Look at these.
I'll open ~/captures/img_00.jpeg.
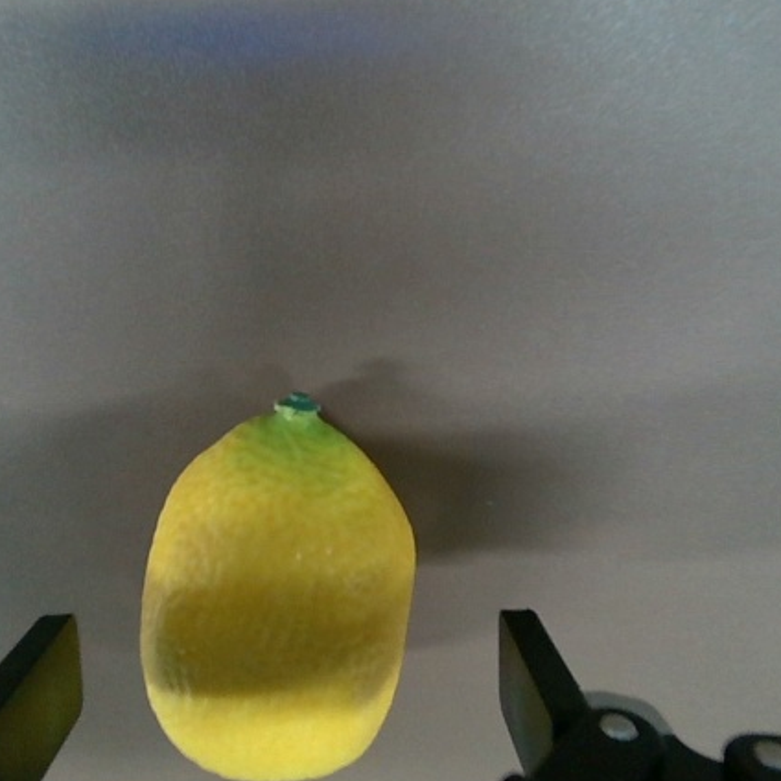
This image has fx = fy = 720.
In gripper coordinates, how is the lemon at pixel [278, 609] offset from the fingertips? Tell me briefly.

Travel 1 millimetre to the left, 11 millimetres up and 17 millimetres back.

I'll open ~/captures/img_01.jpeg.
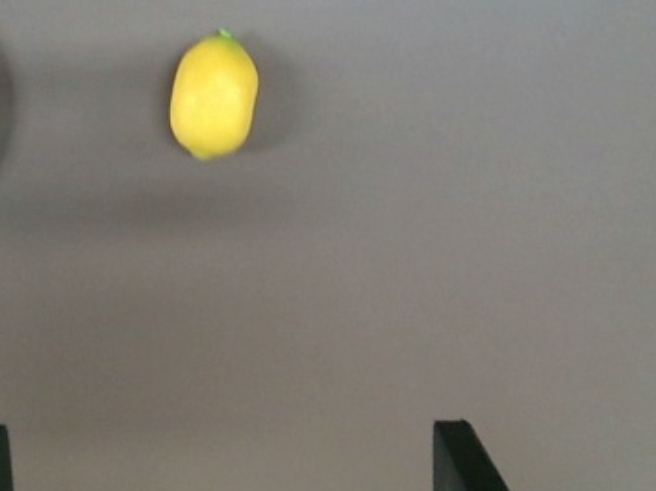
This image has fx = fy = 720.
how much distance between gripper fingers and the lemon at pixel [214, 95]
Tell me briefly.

I estimate 350 millimetres.

